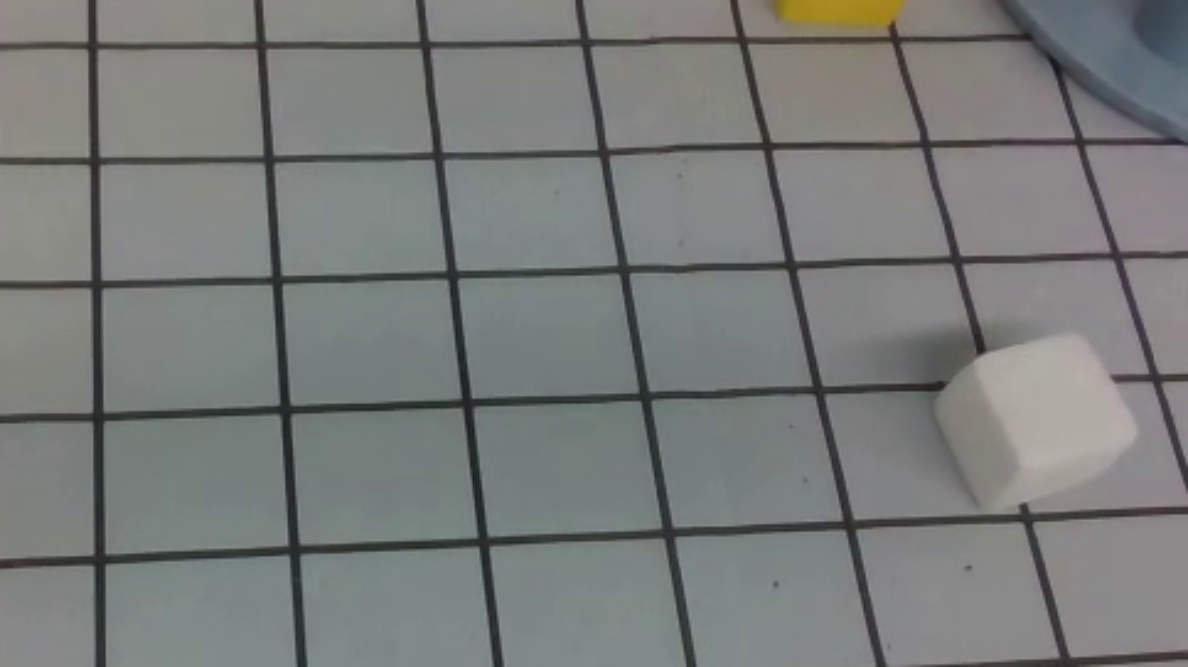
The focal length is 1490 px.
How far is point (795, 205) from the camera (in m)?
0.482
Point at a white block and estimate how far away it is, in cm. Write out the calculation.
Pixel: (1039, 419)
Edges: (999, 350), (1068, 489)
Size in the image = sqrt((1068 - 999)^2 + (489 - 350)^2) = 155 px
Real size: about 4.5 cm
Depth = focal length * real size / size in the image = 1490 * 4.5 / 155 = 43.3 cm
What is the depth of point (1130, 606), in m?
0.430
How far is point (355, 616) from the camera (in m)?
0.404
